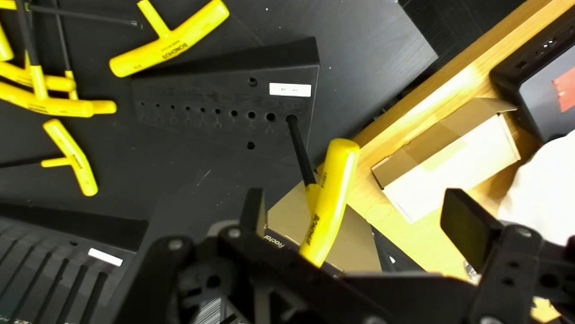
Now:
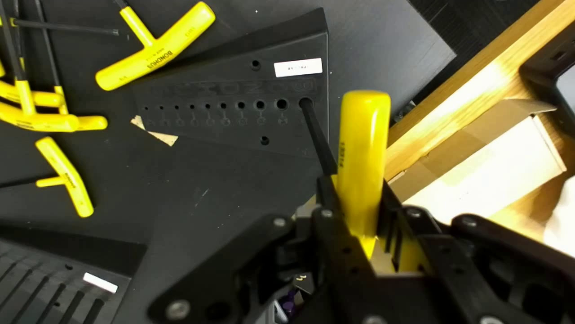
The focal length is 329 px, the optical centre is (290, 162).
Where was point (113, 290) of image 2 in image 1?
[118, 263]
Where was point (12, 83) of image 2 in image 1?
[22, 67]
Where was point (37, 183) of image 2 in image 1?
[43, 164]
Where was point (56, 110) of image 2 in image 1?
[66, 95]
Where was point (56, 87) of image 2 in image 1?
[67, 72]
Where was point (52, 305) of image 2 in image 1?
[58, 280]
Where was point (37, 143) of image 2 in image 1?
[44, 125]
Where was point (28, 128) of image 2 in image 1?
[40, 111]
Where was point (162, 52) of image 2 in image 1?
[178, 44]
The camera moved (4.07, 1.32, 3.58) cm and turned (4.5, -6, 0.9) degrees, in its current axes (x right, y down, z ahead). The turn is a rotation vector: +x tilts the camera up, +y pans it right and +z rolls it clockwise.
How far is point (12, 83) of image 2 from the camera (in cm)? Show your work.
Match in image 1: (22, 67)
Lens distortion: small
Without the rotation = (22, 67) rotated by (-4.5, 6, -0.9) degrees = (78, 104)
Shift in x = 78 − 12 = 66 px
Pixels from centre = 78 − 290 = -212 px
Depth = (focal length × move right − pixels from centre × move ahead) ÷ shift = (329 × 4.07 − (-212) × 3.58) ÷ 66 = (1339.03 − (-758.96)) ÷ 66 = 2097.99 ÷ 66 = 31.8 cm
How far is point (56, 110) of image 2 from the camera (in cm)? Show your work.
Match in image 1: (66, 95)
Lens distortion: small
Without the rotation = (66, 95) rotated by (-4.5, 6, -0.9) degrees = (115, 128)
Shift in x = 115 − 56 = 59 px
Pixels from centre = 115 − 290 = -175 px
Depth = (focal length × move right − pixels from centre × move ahead) ÷ shift = (329 × 4.07 − (-175) × 3.58) ÷ 59 = (1339.03 − (-626.5)) ÷ 59 = 1965.53 ÷ 59 = 33.3 cm
